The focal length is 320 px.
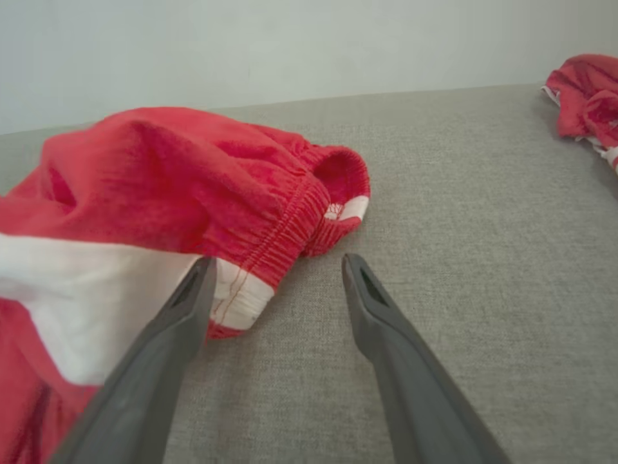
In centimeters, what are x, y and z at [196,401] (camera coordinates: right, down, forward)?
(-4.4, 6.7, 11.6)

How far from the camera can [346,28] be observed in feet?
1.424

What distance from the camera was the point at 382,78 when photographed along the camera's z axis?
0.469 m

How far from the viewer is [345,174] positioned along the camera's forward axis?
0.568 feet

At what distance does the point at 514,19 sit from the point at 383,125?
309 millimetres

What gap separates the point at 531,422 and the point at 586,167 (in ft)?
0.561

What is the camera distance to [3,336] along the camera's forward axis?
3.41 inches

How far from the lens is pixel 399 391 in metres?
0.068

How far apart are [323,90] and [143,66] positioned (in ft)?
0.904

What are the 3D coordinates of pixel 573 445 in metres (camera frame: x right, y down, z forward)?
(0.088, 0.070, 0.099)

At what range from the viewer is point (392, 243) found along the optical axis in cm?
16.5

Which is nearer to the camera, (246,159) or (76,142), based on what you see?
(76,142)

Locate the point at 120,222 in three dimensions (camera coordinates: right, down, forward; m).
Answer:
(-0.051, -0.003, 0.082)

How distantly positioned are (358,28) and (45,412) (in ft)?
1.628

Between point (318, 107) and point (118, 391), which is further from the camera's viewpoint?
point (318, 107)

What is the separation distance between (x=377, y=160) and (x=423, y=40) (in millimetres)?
312

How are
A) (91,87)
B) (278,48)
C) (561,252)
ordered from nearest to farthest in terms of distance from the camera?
1. (561,252)
2. (278,48)
3. (91,87)

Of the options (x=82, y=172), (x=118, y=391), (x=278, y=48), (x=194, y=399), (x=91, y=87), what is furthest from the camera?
(x=91, y=87)

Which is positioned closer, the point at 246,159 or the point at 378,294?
the point at 378,294

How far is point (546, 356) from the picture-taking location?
120 millimetres

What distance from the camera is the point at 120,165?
85mm

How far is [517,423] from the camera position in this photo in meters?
0.105

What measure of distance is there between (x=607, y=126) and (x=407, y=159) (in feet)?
0.403
